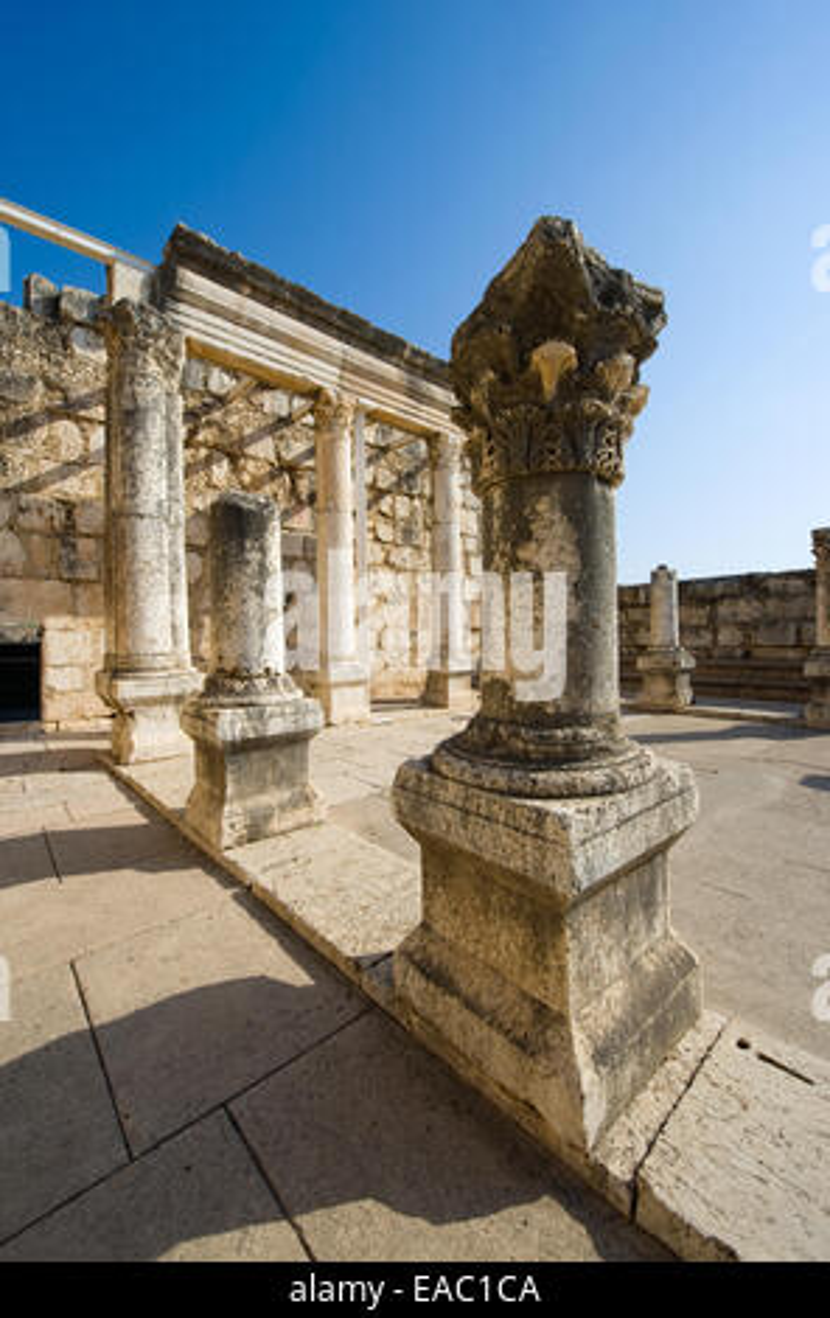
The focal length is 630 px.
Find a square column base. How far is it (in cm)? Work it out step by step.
Pixel: (548, 946)
Edge pixels: (522, 800), (584, 1165)
Apparent size = √((584 - 522)² + (1165 - 800)²) = 370 px
True size ≈ 103.8 cm
Depth = focal length × true size / apparent size = 630 × 103.8 / 370 = 176.7 cm
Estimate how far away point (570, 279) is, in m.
1.829
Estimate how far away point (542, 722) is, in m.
1.940
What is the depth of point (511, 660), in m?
2.002
